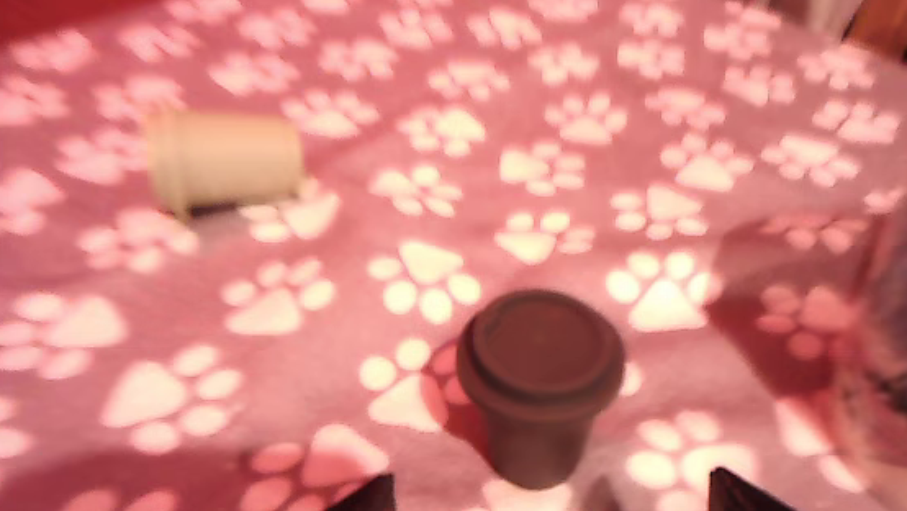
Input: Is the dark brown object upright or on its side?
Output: The dark brown object is standing upright.
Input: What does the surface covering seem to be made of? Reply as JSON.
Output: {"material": "fabric"}
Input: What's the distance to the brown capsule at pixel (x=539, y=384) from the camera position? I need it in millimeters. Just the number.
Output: 145
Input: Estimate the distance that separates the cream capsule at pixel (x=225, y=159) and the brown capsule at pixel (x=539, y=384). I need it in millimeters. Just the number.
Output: 138
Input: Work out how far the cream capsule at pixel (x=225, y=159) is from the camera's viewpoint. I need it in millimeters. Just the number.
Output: 225
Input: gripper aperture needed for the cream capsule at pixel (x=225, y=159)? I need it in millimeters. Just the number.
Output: 29
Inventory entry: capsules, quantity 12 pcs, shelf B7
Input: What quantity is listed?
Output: 12 pcs
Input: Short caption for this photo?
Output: Two small cup-shaped objects on paw-print fabric
